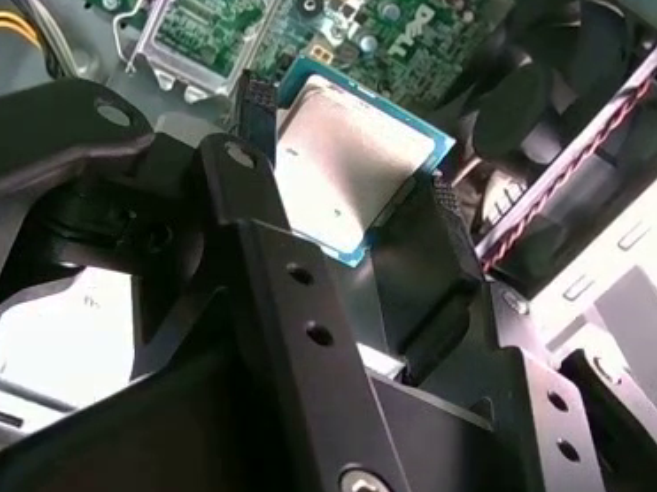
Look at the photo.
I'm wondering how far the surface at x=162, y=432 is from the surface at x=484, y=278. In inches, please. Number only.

3

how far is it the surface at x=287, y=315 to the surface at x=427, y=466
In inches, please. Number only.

1

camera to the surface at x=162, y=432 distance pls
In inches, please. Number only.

3

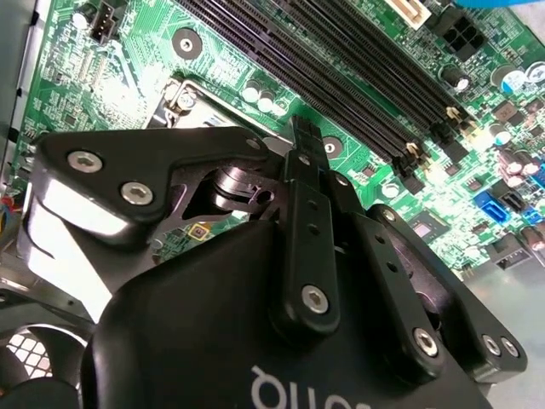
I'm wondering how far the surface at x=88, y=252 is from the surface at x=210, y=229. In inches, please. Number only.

5

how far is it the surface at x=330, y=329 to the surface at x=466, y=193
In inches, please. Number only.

5

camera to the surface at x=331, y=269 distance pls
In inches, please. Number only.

3

